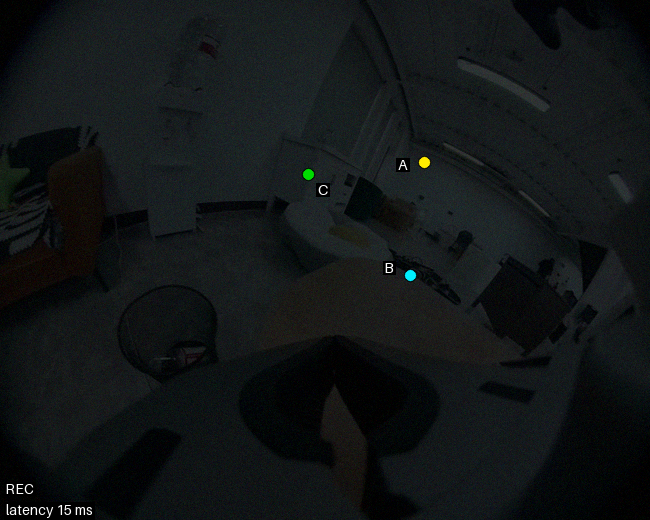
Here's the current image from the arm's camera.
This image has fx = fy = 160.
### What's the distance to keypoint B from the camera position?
About 0.4 m from the camera.

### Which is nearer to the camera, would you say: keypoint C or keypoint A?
I'd say keypoint C.

